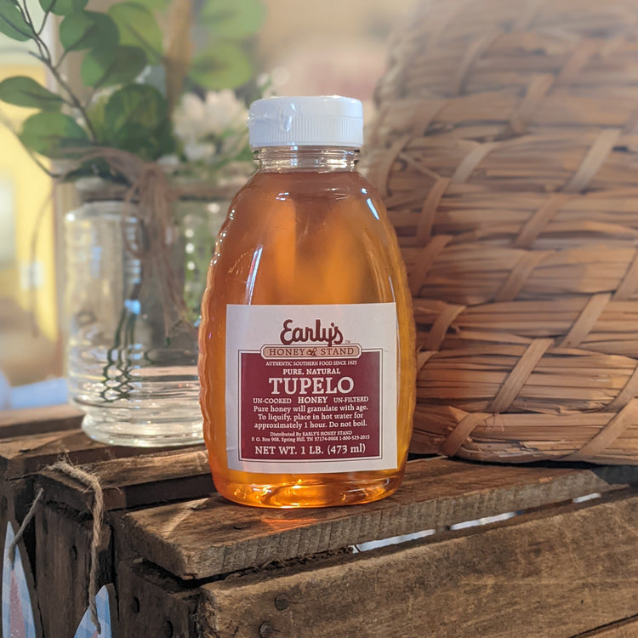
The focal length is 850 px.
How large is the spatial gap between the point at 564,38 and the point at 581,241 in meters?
0.12

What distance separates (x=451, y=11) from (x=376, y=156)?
10 cm

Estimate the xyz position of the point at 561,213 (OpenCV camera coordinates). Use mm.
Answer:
(144, -63, 503)

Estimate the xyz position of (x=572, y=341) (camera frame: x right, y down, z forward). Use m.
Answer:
(0.15, 0.01, 0.51)

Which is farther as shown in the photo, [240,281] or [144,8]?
[144,8]

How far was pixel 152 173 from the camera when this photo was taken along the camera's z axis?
59 cm

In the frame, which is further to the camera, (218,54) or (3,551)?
(218,54)

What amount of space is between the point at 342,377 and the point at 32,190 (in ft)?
4.63

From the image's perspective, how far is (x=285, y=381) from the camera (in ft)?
1.36

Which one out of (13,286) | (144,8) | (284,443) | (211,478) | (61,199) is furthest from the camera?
(13,286)

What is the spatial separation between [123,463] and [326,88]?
625 millimetres

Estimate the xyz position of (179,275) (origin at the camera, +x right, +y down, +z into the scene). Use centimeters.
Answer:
(-10, -3, 62)

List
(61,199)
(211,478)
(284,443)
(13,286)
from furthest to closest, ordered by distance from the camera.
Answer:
1. (13,286)
2. (61,199)
3. (211,478)
4. (284,443)

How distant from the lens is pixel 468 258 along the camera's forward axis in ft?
1.71

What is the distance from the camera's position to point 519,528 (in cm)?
47

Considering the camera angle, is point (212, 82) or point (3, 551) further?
point (212, 82)

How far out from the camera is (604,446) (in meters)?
0.51

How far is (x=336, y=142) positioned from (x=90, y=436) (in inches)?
11.5

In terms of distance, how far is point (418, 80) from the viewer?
0.55 m

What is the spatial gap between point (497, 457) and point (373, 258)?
167 mm

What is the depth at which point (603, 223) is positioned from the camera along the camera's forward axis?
0.50 meters

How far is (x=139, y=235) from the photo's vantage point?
1.97 feet

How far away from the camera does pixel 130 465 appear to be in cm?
51
